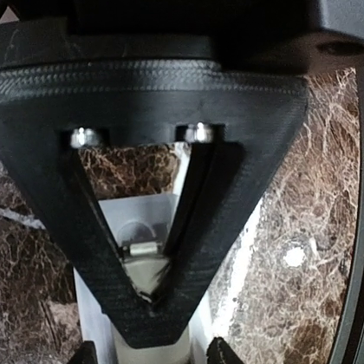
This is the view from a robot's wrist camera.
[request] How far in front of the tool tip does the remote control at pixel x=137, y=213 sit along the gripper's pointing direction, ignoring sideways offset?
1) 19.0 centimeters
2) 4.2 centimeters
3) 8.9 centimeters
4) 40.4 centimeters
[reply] 2)
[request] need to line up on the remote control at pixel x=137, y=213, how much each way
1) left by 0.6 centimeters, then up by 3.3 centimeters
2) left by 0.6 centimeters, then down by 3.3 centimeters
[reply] 1)
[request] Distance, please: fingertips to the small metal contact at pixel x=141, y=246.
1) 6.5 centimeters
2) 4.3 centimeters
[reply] 2)
